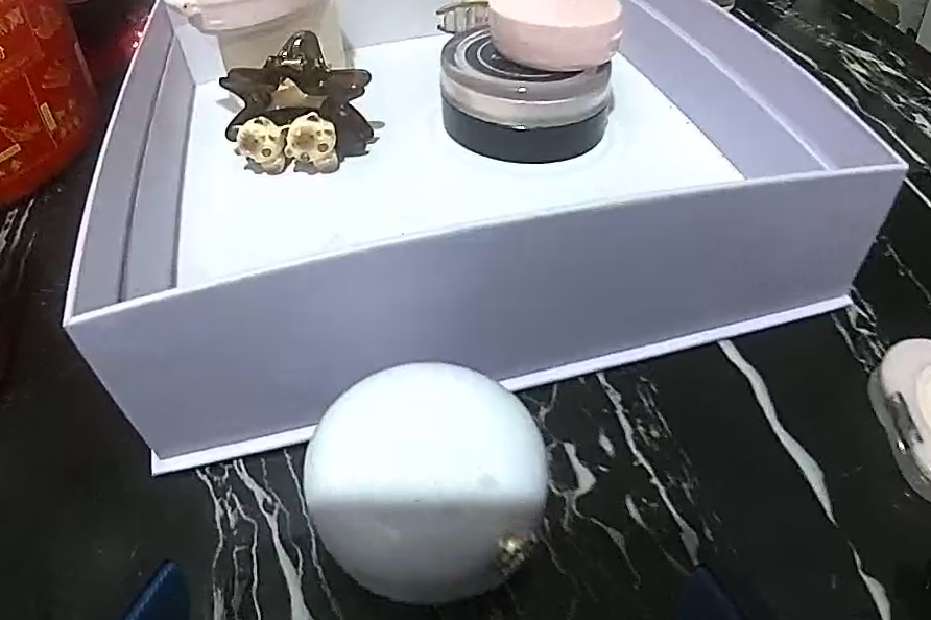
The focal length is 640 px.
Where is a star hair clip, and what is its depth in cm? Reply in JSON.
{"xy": [297, 110], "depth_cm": 21.9}
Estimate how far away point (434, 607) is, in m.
0.14
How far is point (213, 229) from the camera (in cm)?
21.6
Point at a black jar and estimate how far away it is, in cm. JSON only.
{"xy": [527, 110], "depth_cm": 21.2}
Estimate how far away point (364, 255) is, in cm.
12.4
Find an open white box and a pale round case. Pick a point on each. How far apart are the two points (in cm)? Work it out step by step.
Open white box: at (459, 303), depth ~ 14.2 cm
Pale round case: at (425, 496), depth ~ 11.7 cm
Gap in the image plane ~ 3.9 cm
Depth gap = 14.2 - 11.7 = 2.5 cm
Straight-line distance = sqrt(gap in the image plane**2 + depth gap**2) = sqrt(3.9**2 + 2.5**2) = 4.6 cm
